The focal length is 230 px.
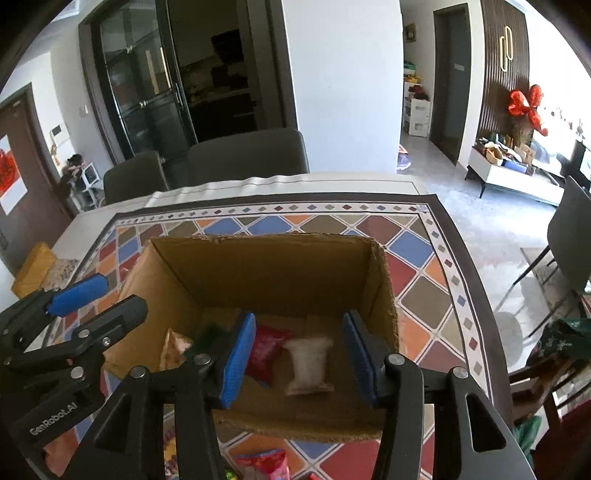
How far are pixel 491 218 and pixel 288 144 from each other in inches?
75.02

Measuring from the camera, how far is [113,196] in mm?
714

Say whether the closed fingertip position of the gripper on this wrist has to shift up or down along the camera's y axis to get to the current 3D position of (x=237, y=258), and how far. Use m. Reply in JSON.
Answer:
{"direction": "up", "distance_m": 0.033}

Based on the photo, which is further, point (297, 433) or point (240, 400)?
point (240, 400)

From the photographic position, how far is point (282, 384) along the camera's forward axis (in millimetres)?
231

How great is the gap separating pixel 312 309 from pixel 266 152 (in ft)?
1.549

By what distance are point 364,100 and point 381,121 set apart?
157mm

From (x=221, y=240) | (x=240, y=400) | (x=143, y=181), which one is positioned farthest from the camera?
(x=143, y=181)

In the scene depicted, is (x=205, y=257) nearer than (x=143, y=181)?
Yes

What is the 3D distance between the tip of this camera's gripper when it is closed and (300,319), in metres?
0.158

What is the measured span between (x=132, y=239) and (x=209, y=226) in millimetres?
244

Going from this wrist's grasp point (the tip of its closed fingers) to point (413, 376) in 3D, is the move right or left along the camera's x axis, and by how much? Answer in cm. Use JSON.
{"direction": "right", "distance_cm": 3.8}

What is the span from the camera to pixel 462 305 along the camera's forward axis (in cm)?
27.2

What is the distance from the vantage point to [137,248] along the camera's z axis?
445mm

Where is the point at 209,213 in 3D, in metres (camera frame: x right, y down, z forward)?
(-0.208, -0.094, 0.495)

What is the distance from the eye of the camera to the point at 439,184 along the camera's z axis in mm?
1801

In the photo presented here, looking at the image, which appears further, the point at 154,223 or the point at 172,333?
the point at 154,223

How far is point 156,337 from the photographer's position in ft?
0.669

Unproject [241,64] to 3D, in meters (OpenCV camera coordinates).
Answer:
(-0.803, -2.633, 2.263)

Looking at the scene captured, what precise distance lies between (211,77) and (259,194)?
3.296 metres

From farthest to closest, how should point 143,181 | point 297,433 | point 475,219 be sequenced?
1. point 475,219
2. point 143,181
3. point 297,433

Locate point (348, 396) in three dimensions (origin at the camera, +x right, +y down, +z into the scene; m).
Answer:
(0.055, 0.158, 0.214)

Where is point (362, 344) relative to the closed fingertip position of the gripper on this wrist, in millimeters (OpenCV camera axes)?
(25, 1, -42)

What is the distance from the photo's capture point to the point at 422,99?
229.6cm

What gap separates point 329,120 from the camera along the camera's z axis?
42.94 inches

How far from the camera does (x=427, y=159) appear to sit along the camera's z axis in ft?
7.123

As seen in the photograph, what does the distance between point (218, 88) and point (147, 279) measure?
138.51 inches
